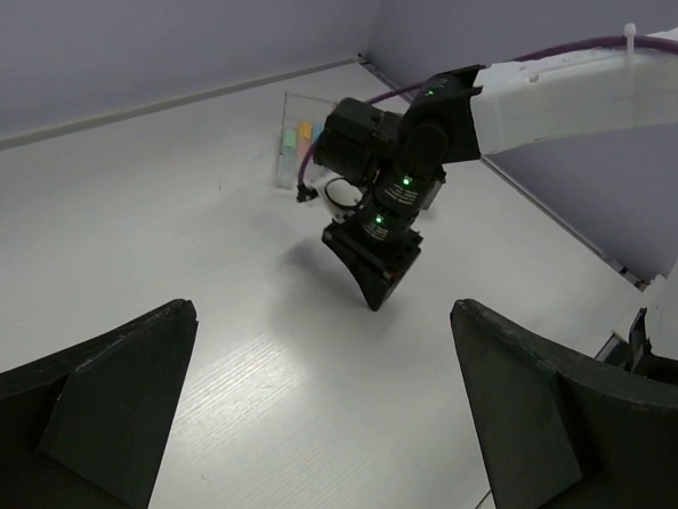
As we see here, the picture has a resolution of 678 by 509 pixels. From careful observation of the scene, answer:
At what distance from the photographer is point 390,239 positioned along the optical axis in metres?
0.475

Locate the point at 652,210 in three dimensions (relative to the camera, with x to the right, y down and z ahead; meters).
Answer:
(0.495, -0.069, 0.698)

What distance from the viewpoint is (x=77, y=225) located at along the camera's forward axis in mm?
537

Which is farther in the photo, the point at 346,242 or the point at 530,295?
the point at 530,295

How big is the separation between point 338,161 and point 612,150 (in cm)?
51.4

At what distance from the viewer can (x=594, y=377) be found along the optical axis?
7.9 centimetres

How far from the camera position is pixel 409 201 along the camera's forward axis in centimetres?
43.6

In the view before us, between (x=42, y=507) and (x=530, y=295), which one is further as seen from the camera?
(x=530, y=295)

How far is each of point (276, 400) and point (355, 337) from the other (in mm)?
121

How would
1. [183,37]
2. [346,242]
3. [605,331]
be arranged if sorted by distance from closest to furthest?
[346,242], [605,331], [183,37]

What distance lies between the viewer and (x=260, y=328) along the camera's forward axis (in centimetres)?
51.1

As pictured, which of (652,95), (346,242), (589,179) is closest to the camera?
(652,95)

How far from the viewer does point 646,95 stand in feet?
0.998

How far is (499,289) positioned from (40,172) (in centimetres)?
63.6

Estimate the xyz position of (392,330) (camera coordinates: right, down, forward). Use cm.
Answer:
(6.6, 9.4, 55.1)

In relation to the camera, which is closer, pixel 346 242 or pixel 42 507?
pixel 42 507

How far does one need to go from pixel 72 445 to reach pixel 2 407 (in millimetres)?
21

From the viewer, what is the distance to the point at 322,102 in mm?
771

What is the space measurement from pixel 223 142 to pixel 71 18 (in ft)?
0.783

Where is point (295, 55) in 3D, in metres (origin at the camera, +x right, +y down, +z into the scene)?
(-0.084, -0.382, 0.858)

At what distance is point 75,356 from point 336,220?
0.414 metres

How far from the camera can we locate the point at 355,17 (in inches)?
35.14

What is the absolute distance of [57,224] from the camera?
1.744 ft
